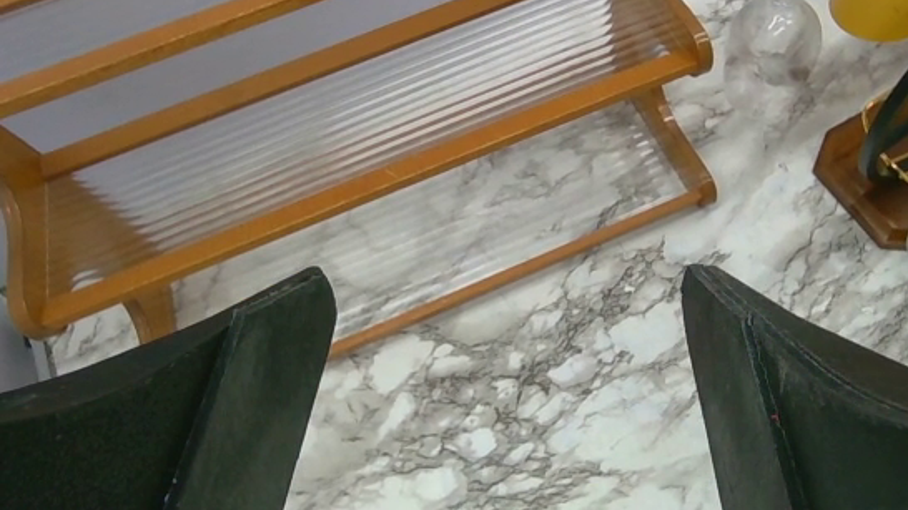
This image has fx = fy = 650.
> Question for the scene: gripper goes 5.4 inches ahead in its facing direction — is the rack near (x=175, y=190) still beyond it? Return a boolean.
true
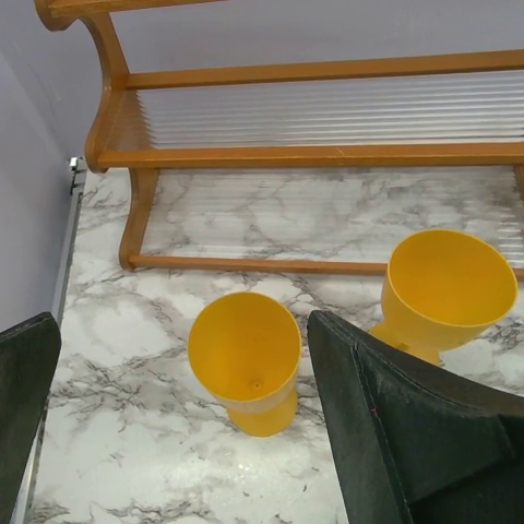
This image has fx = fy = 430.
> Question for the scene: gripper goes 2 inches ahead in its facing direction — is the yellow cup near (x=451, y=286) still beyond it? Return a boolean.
true
